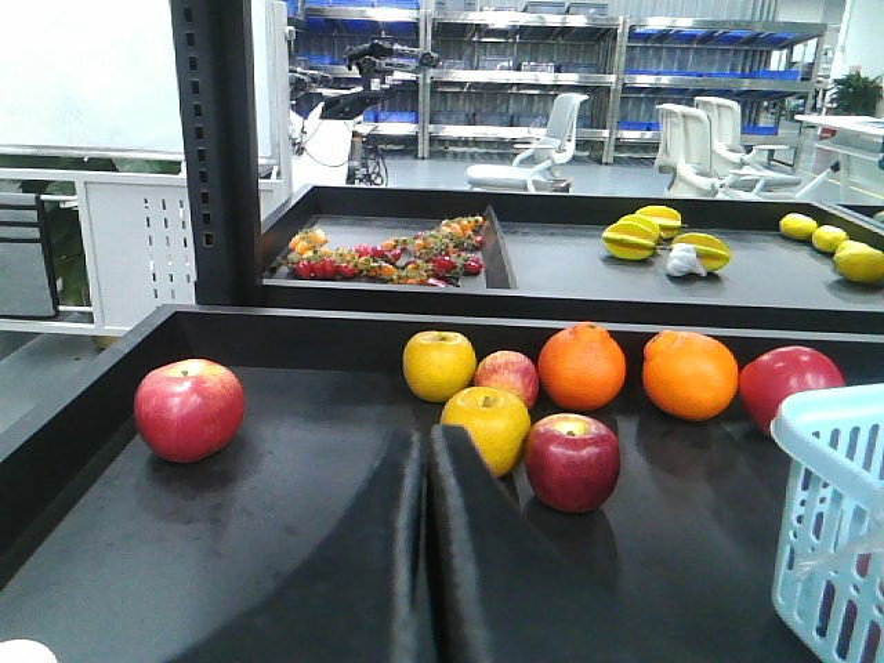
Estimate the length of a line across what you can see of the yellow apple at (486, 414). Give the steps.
True size ~ 7.5 cm
Edges: (463, 391), (522, 449)
Apparent size = sqrt((522 - 463)**2 + (449 - 391)**2) = 83 px
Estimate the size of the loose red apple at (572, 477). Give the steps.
True size ~ 8.1 cm
Edges: (572, 415), (572, 513)
Apparent size = 513 - 415 = 98 px
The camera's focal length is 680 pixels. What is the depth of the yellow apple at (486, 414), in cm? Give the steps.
Depth = focal length * true size / apparent size = 680 * 7.5 / 83 = 61.4 cm
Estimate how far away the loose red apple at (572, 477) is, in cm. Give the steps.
Depth = focal length * true size / apparent size = 680 * 8.1 / 98 = 56.2 cm
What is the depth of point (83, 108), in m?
1.566
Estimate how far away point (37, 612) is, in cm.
45.4
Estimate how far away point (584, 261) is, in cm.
131.1
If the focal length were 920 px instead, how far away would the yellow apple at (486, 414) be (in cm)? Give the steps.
Depth = focal length * true size / apparent size = 920 * 7.5 / 83 = 83.1 cm
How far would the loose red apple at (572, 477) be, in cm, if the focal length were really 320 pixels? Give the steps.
Depth = focal length * true size / apparent size = 320 * 8.1 / 98 = 26.4 cm
